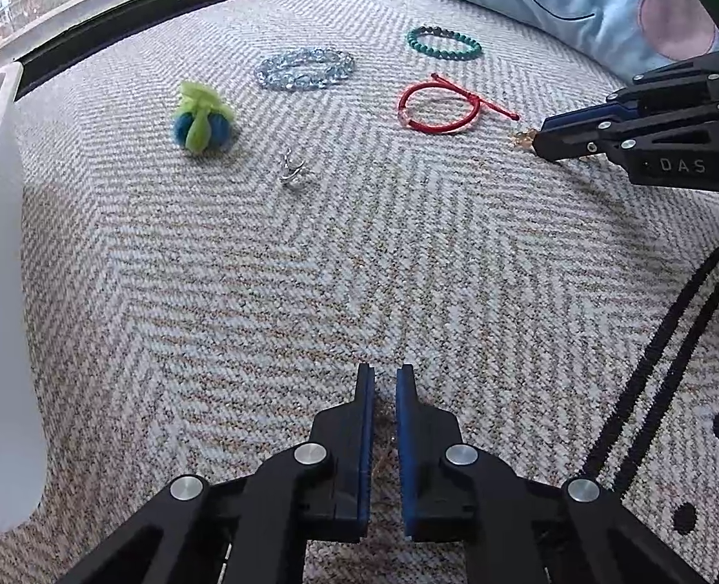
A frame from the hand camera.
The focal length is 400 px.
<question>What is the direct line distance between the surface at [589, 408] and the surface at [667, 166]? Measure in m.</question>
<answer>Estimated: 0.096 m.</answer>
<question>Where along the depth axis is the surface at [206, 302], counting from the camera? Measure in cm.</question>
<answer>That's 14.6 cm.</answer>
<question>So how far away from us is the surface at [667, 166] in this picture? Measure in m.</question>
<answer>Around 0.109 m.</answer>
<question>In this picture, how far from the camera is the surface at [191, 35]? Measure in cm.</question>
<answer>Around 30.0 cm.</answer>
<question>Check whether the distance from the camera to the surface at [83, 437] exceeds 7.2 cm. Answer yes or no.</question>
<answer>yes</answer>
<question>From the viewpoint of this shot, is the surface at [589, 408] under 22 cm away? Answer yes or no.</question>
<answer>yes</answer>
